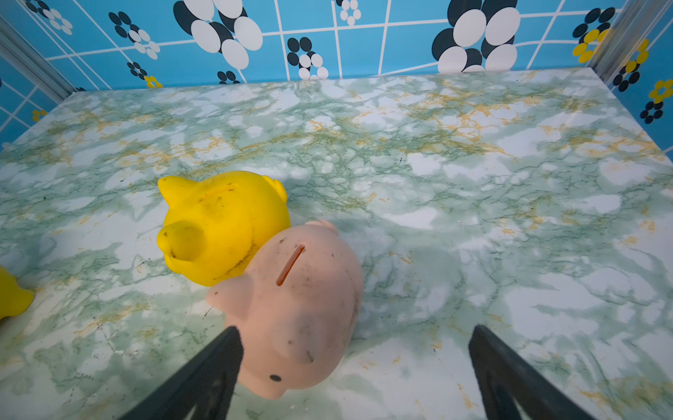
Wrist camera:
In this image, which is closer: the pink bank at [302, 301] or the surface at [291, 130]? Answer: pink bank at [302, 301]
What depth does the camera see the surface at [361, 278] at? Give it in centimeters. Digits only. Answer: 19.3
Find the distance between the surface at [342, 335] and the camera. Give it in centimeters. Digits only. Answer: 16.5
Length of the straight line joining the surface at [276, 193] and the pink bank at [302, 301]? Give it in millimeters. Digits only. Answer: 120
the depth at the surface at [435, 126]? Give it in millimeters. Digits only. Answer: 379
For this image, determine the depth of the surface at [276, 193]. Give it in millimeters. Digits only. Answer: 238
